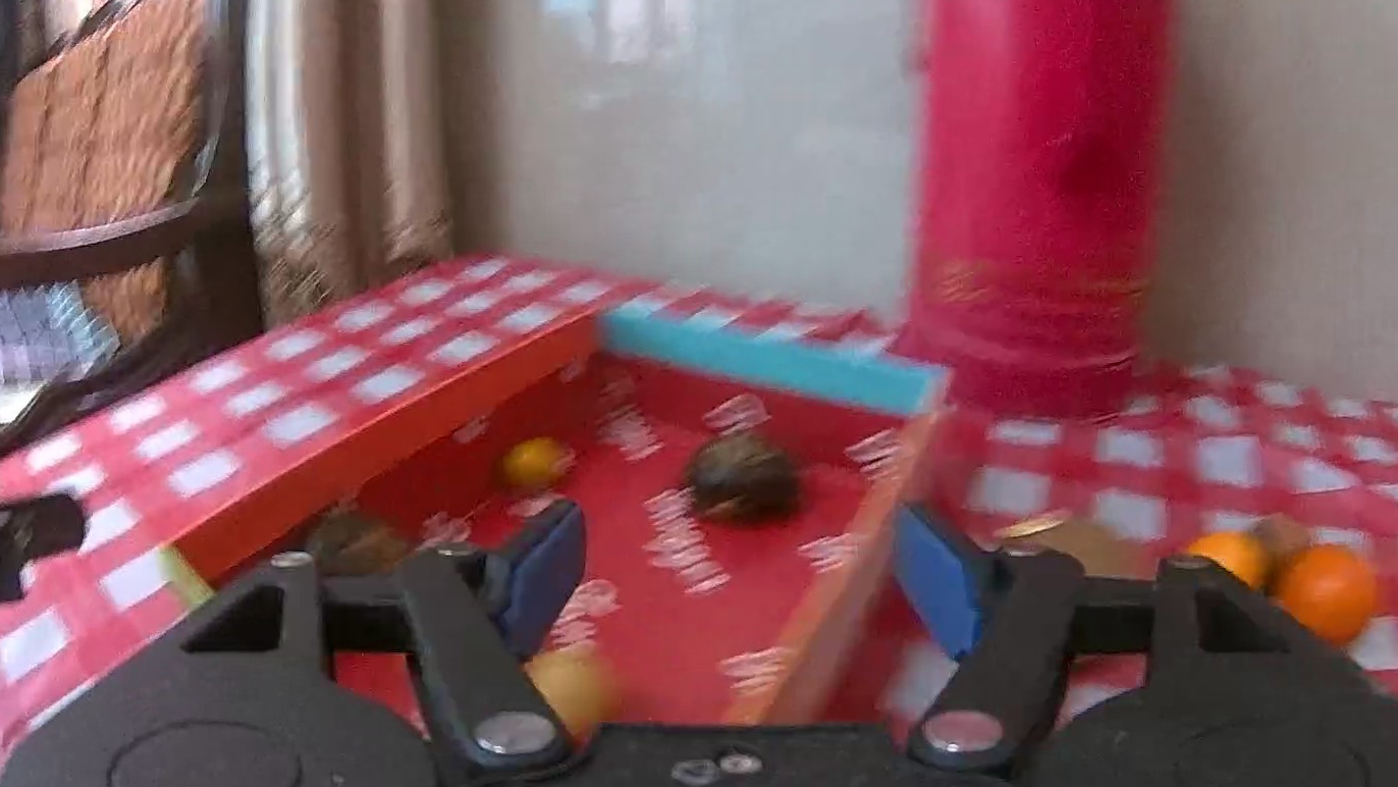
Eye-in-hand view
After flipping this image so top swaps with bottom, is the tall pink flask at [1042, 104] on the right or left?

right

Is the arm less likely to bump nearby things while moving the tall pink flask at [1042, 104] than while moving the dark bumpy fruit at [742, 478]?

no

